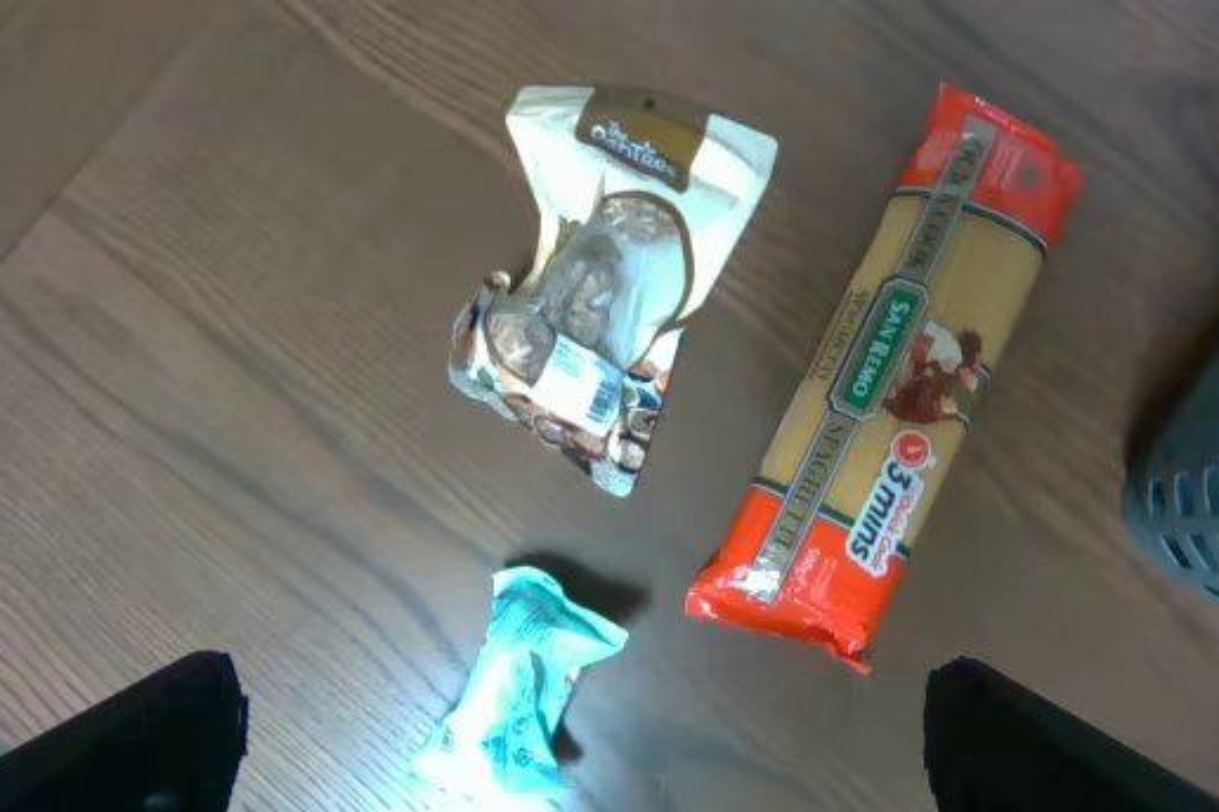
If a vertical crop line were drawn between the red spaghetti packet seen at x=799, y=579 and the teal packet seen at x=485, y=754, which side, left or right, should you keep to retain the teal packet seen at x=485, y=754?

left

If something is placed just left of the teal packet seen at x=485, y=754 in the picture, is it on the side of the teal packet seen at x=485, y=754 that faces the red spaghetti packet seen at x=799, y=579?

no

